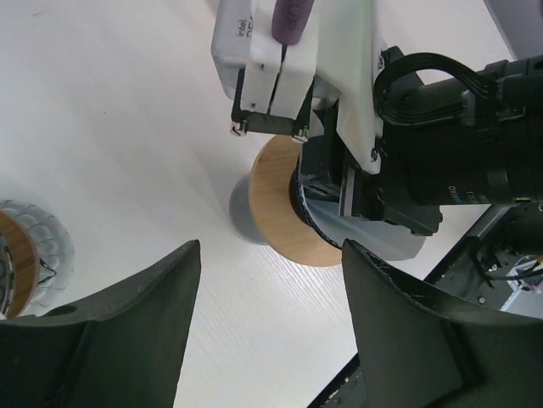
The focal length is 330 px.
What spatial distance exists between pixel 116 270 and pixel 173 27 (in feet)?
0.909

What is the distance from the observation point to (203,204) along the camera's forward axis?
37.3cm

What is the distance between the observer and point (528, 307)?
56.5cm

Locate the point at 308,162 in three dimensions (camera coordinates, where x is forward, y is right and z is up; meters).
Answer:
(0.145, 0.015, 0.019)

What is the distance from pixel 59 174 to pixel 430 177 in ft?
1.093

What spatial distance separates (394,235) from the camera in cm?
22.3

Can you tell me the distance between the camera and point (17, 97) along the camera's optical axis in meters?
0.316

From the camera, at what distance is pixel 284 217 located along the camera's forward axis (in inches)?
10.10

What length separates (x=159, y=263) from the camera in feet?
0.371

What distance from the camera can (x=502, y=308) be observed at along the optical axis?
537 millimetres

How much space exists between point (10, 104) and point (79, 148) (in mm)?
69

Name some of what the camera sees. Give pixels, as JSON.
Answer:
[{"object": "glass vessel", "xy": [49, 246]}]

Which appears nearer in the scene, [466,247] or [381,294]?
[381,294]

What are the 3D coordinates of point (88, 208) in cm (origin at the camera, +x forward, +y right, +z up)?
(33.0, -18.6, -0.2)

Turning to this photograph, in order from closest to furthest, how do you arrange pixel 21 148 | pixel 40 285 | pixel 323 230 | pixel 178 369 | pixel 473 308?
pixel 473 308 → pixel 178 369 → pixel 323 230 → pixel 40 285 → pixel 21 148

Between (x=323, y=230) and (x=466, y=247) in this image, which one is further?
(x=466, y=247)

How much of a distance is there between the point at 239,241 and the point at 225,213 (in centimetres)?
3.7

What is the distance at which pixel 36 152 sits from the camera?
0.318 m
